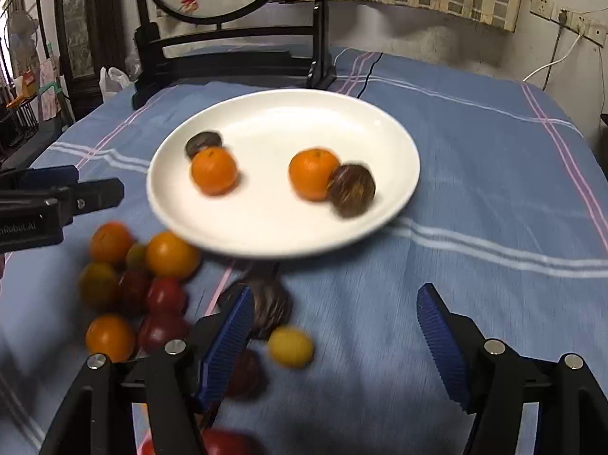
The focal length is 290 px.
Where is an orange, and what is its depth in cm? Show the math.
Pixel: (312, 167)
Endpoints: (301, 197), (321, 147)
Span in the image = √((321 − 301)² + (197 − 147)²) = 54 px
Actual span ≈ 4.4 cm
Depth = focal length × actual span / span in the image = 290 × 4.4 / 54 = 23.6 cm
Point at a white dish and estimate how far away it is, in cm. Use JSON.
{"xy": [259, 221], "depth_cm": 23.4}
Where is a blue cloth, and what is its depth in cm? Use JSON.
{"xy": [514, 222], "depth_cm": 24.0}
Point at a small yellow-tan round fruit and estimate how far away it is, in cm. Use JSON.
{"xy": [291, 347], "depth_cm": 14.7}
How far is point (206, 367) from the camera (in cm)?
6.3
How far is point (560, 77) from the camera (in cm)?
75.9
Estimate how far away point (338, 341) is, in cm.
17.0
